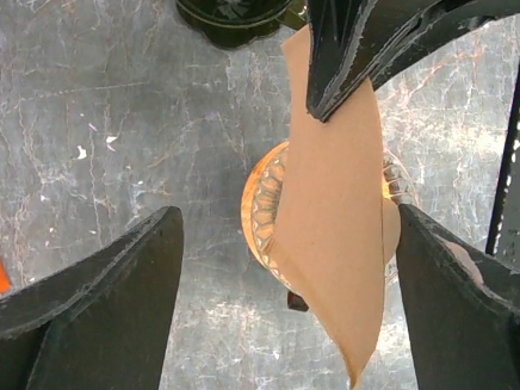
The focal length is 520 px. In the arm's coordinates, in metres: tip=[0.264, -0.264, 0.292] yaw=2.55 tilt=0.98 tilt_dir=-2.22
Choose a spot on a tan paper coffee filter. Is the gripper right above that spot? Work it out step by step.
Tan paper coffee filter: at (328, 252)
Going straight down, the gripper lands at: (266, 207)
Error right in the picture ≈ 0.019 m
Error up in the picture ≈ -0.014 m
Picture right, in the arm's axes = (cos(yaw), sin(yaw)) = (cos(2.55), sin(2.55)) = (-0.830, 0.558)
Picture up, in the arm's axes = (-sin(yaw), cos(yaw)) = (-0.558, -0.830)
Move = error right · picture right + error up · picture up = 0.019 · (-0.830, 0.558) + (-0.014) · (-0.558, -0.830) = (-0.008, 0.022) m
New position = tip + move = (0.264, -0.264) + (-0.008, 0.022) = (0.256, -0.242) m
Length of the move = √((-0.008)² + 0.022²) = 0.023 m
Lined up (within 0.02 m)? 0.023 ≥ 0.02, so no
